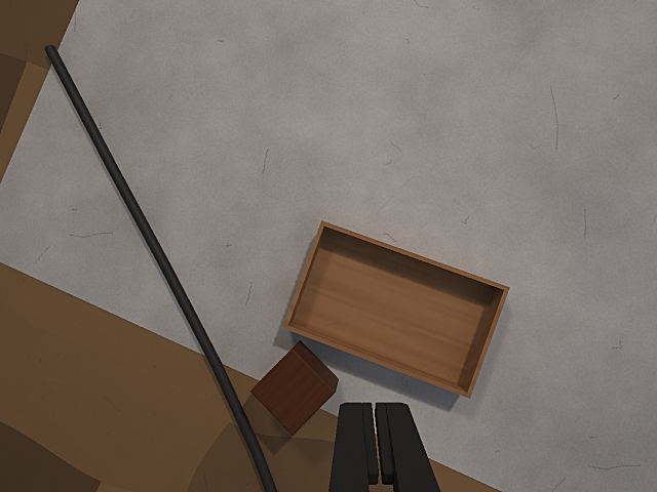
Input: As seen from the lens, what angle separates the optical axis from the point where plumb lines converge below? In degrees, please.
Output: 5
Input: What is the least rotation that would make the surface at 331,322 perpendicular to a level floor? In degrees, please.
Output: 90
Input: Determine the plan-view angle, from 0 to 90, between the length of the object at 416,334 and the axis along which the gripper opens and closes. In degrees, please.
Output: 20
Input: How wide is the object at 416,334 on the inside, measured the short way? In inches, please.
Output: 2
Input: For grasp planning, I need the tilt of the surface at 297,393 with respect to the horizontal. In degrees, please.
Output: 0
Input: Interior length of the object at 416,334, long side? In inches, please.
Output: 3
